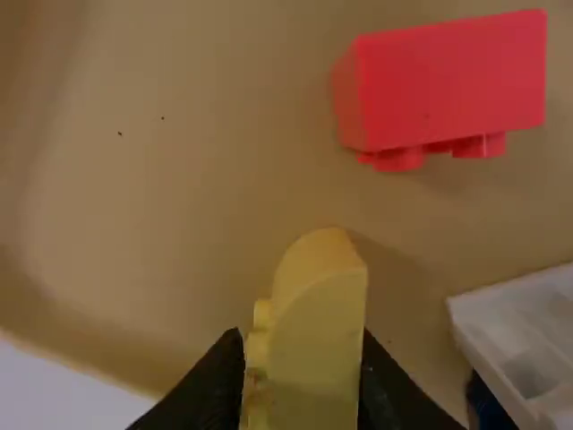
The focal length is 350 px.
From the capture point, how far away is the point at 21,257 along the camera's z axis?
0.323ft

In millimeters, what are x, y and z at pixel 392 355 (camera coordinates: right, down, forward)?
(31, 43, 110)

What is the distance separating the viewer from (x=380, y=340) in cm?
10.9

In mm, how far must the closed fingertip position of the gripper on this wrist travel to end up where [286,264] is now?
22

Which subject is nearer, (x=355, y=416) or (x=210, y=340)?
(x=355, y=416)

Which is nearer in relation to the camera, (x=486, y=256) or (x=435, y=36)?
(x=435, y=36)

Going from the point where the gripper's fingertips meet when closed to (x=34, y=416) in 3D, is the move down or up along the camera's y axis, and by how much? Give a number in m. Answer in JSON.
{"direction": "down", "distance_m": 0.029}

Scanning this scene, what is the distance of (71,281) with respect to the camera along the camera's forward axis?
101 millimetres

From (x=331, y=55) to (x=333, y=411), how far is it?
0.087 m

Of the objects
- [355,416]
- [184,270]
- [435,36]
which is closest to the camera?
[435,36]

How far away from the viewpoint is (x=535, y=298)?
10.0 centimetres

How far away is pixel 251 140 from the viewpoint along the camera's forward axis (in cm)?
9.4

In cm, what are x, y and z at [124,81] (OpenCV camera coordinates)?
(-4.4, -3.5, 9.0)

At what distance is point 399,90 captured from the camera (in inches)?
2.44

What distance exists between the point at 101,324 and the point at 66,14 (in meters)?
0.084

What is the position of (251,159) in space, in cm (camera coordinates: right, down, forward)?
(-1.2, -1.6, 9.5)

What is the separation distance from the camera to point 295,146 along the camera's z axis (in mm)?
95

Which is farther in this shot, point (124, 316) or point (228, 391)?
point (124, 316)

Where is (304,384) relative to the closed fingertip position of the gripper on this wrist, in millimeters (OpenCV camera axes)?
(2, 3, -16)

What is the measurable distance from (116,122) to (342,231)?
6.7 cm

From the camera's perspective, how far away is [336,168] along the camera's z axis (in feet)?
0.317

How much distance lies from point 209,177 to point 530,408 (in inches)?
3.62

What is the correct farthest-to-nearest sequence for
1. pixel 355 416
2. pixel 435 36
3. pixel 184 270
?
1. pixel 184 270
2. pixel 355 416
3. pixel 435 36

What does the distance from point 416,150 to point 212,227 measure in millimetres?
59

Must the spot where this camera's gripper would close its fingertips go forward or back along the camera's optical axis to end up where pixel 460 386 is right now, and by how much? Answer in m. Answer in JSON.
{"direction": "forward", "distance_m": 0.018}

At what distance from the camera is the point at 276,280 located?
0.097 meters
